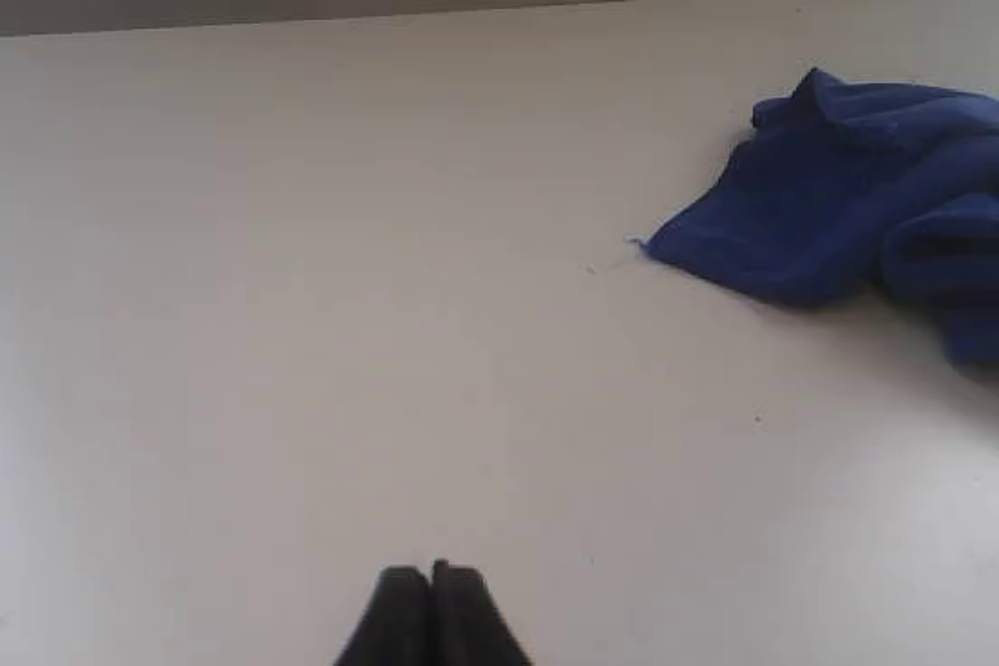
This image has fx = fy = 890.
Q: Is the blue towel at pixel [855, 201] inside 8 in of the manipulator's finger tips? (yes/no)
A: no
